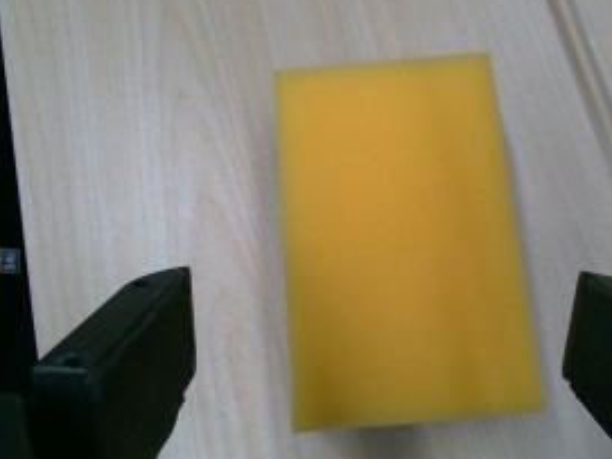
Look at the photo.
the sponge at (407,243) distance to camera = 14.2cm
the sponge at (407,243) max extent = 10.7cm
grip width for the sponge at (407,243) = 6.7cm
